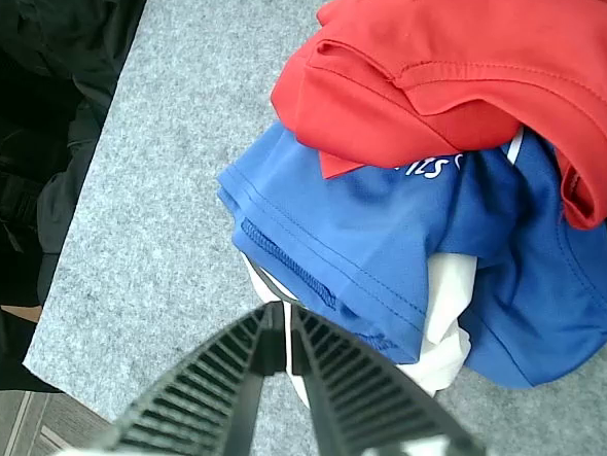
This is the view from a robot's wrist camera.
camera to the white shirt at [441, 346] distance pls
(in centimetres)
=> It's 21.9 centimetres away.
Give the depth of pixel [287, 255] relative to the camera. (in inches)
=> It's about 10.4 inches away.
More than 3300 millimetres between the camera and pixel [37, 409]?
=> No
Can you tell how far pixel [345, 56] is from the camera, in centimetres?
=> It's roughly 21.1 centimetres from the lens.
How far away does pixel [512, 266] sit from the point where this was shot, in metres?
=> About 0.253 metres from the camera.
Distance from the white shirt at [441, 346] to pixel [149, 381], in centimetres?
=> Looks like 24.1 centimetres.
